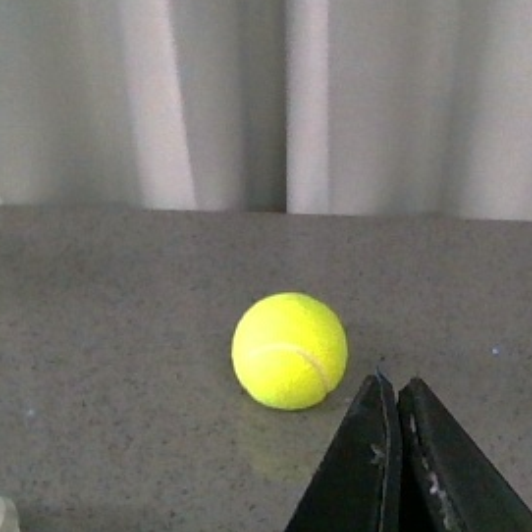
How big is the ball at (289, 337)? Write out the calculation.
Actual size ~ 6.6 cm
Edges: (289, 293), (289, 409)
Apparent size = 409 - 293 = 116 px
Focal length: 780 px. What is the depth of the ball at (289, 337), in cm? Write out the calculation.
Depth = focal length * actual size / apparent size = 780 * 6.6 / 116 = 44.4 cm
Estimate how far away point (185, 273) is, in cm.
58.5
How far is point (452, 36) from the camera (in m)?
0.612
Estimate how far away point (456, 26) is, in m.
0.607
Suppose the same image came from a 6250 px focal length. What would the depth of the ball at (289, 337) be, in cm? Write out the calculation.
Depth = focal length * actual size / apparent size = 6250 * 6.6 / 116 = 355.6 cm
